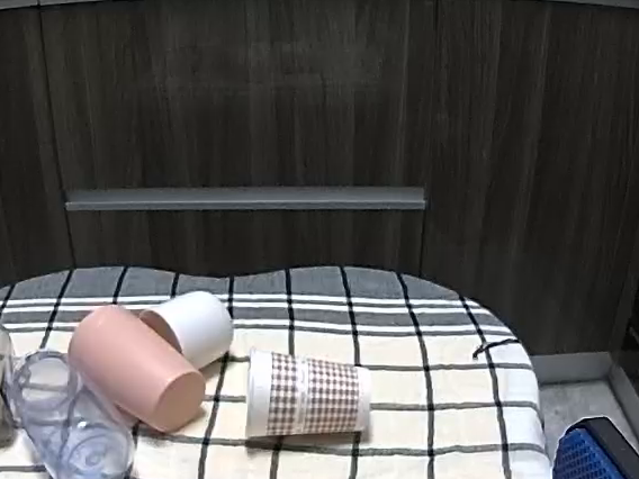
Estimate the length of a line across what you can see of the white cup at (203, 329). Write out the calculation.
Physical size ~ 6.9 cm
Endpoints: (170, 298), (228, 352)
Size in pixels = sqrt((228 - 170)**2 + (352 - 298)**2) = 79 px
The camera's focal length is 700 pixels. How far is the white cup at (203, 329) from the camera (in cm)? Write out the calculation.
Depth = focal length * physical size / size in pixels = 700 * 6.9 / 79 = 61.1 cm
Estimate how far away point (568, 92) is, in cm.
100.0
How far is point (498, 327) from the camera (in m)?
0.661
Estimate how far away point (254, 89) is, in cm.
102.9
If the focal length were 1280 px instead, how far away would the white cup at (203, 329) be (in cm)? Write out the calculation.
Depth = focal length * physical size / size in pixels = 1280 * 6.9 / 79 = 111.8 cm
